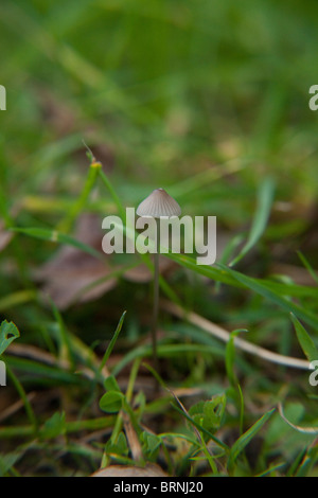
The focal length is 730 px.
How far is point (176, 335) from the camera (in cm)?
24.4
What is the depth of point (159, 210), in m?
0.197
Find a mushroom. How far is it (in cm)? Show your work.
Location: (156, 212)
Endpoints: (156, 362), (158, 189)
Size in the image = sqrt((158 - 156)^2 + (362 - 189)^2) = 173 px
True size: about 4.7 cm
Distance = focal length * true size / size in the image = 730 * 4.7 / 173 = 19.8 cm
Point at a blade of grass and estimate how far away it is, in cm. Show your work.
Location: (259, 218)
Endpoints: (233, 265), (272, 180)
Size in the image = sqrt((272 - 233)^2 + (265 - 180)^2) = 94 px
True size: about 3.3 cm
Distance = focal length * true size / size in the image = 730 * 3.3 / 94 = 25.6 cm
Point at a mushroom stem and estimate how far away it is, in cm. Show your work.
Location: (156, 294)
Endpoints: (156, 366), (157, 219)
Size in the image = sqrt((157 - 156)^2 + (366 - 219)^2) = 147 px
True size: about 4.3 cm
Distance = focal length * true size / size in the image = 730 * 4.3 / 147 = 21.4 cm
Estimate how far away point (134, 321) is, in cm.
24.7
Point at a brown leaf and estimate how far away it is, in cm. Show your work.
Location: (77, 268)
Endpoints: (58, 307), (99, 219)
Size in the image = sqrt((99 - 58)^2 + (307 - 219)^2) = 97 px
True size: about 3.4 cm
Distance = focal length * true size / size in the image = 730 * 3.4 / 97 = 25.6 cm
